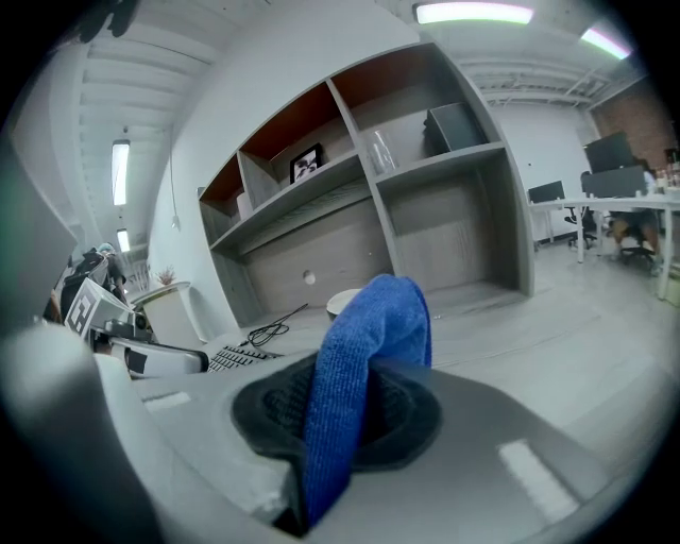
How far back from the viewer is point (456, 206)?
32.1 cm

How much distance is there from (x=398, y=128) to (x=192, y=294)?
193.5 cm

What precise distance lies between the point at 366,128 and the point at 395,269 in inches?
15.07

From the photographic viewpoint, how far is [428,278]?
388 millimetres

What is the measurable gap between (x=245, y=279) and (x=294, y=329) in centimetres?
37.9

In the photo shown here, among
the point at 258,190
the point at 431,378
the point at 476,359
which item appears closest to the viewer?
the point at 431,378

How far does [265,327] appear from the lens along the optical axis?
457 millimetres

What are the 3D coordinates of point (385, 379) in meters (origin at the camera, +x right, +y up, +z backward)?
(0.022, -0.055, -0.070)

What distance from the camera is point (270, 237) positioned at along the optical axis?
53.9 centimetres

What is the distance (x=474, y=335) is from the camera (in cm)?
19.1

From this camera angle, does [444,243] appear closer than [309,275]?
Yes

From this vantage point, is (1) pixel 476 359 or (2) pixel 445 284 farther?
(2) pixel 445 284

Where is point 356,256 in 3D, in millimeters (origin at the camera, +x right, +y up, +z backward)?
(43, 41, -455)

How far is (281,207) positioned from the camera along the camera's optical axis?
0.41 m

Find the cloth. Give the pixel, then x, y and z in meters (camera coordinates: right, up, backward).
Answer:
(361, 372), at (0.010, -0.050, -0.070)

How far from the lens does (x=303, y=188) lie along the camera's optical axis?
1.112 ft

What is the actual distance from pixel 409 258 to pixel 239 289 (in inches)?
25.41

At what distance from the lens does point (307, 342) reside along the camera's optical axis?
0.34 metres
